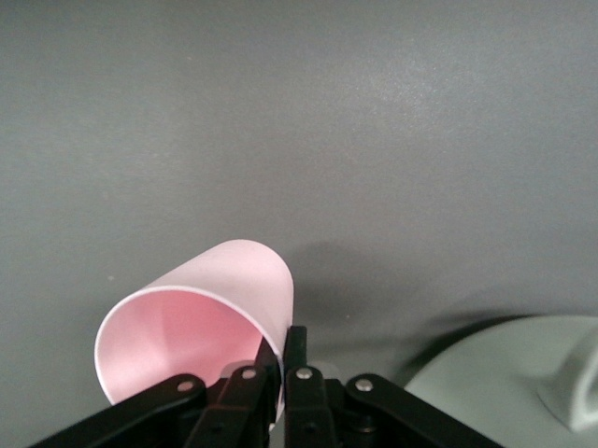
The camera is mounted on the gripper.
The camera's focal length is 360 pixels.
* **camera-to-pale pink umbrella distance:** Not found.
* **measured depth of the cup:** 0.203 meters.
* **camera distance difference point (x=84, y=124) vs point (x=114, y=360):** 0.118 meters.
